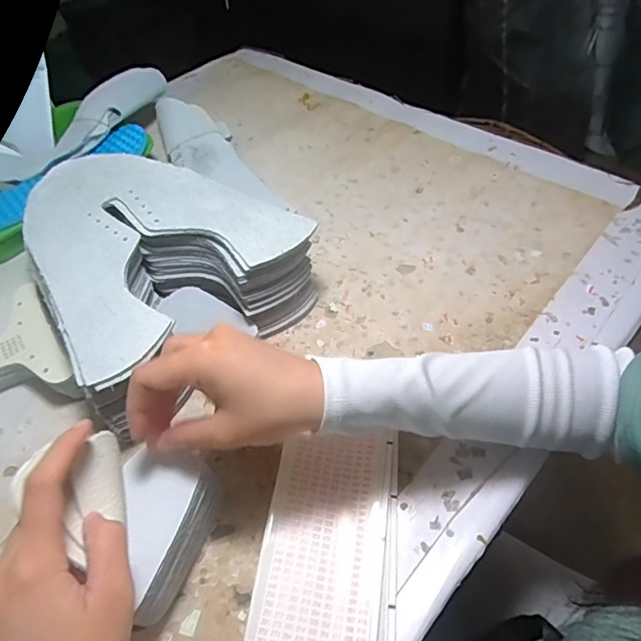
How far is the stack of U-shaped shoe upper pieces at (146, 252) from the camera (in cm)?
46.1
